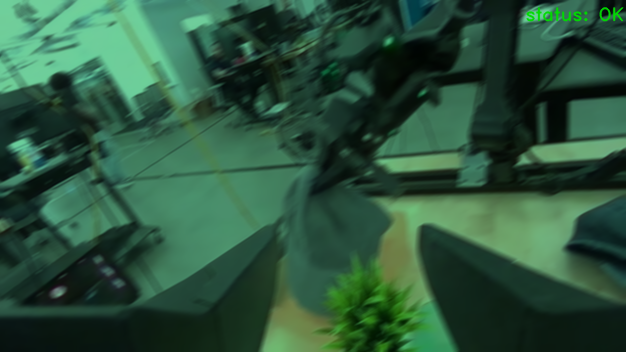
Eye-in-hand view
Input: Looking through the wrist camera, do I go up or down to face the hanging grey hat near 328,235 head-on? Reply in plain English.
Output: In the picture, down.
